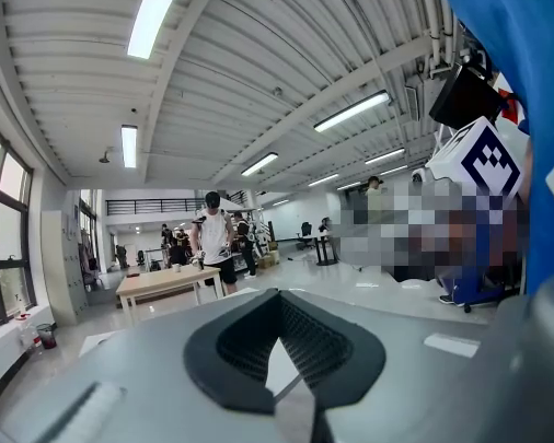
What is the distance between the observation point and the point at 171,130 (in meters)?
2.173

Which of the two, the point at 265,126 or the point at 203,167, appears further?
the point at 203,167

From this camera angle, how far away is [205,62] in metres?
1.222

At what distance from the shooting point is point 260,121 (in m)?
2.530

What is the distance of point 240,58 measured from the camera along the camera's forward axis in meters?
1.278

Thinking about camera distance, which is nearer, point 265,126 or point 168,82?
point 168,82

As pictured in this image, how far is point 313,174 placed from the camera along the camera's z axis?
17.352 feet

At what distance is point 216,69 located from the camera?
4.419ft

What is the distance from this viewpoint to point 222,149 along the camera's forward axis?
3190mm

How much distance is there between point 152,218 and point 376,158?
23.079 ft

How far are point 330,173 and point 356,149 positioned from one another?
126.8 centimetres

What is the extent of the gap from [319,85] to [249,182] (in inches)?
138.03

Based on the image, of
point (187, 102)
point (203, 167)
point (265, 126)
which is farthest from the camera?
point (203, 167)

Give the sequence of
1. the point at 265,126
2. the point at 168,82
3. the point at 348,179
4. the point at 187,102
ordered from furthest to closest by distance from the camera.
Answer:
the point at 348,179 → the point at 265,126 → the point at 187,102 → the point at 168,82

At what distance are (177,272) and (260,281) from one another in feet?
7.141

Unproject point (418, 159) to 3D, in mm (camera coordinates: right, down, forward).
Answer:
(5308, -2248, 4789)

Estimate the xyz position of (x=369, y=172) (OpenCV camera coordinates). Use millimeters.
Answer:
(3305, -1724, 5278)

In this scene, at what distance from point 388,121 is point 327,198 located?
9.911ft

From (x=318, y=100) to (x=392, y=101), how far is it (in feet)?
3.700

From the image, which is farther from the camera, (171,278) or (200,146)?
(200,146)

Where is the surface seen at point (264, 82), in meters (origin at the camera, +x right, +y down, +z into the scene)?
(-0.158, -1.771, 1.695)

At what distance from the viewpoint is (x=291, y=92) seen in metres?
1.945

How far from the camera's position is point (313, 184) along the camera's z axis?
17.501 feet
